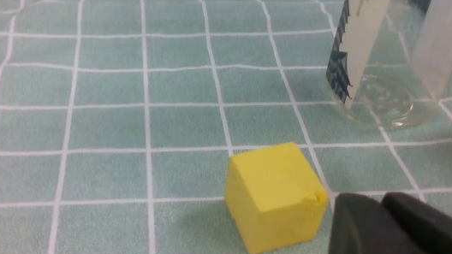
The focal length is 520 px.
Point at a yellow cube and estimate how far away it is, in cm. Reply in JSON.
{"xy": [274, 197], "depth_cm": 22.7}
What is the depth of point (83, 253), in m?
0.245
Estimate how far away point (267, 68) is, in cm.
36.1
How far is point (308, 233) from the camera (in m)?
0.248
